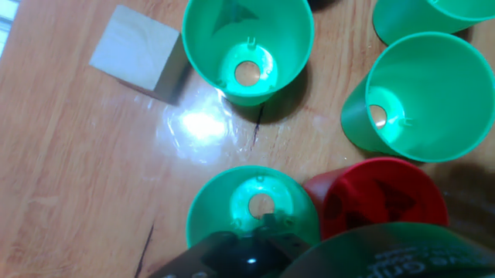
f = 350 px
[request] If x runs from the photo's left edge rightward, is the small wooden cube located at (140, 54)'s x minus the red cup's x negative?
[reply] Yes.
[request] Mirror the photo across its vertical centre line. From the red cup, which way is the small wooden cube located at (140, 54) now, right or left?
[reply] Right.
[request] If this photo were turned upside down, which would then appear higher in it: the small wooden cube located at (140, 54) or the red cup?
[reply] The red cup.
